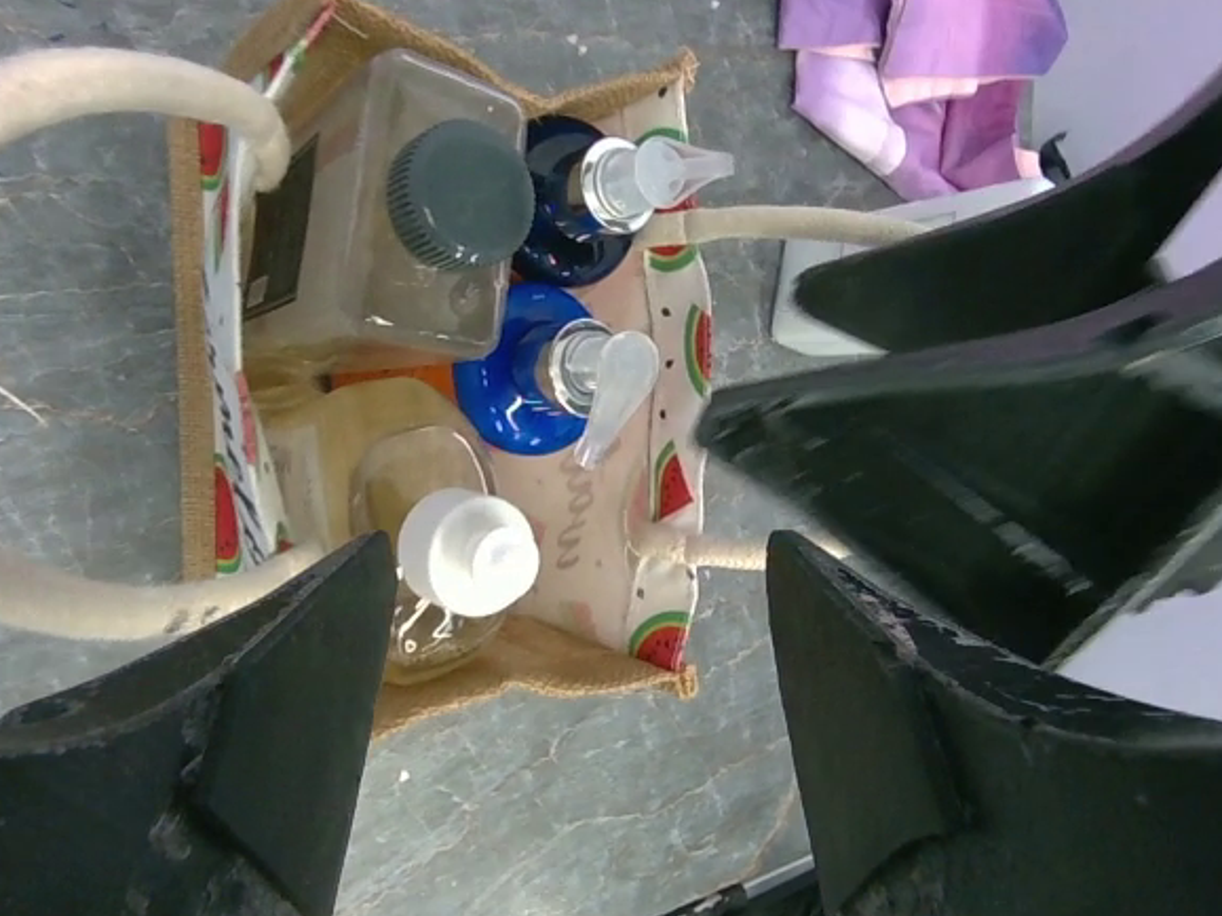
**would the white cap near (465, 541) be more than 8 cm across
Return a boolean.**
false

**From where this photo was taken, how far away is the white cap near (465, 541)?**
I'd say 19.9 cm.

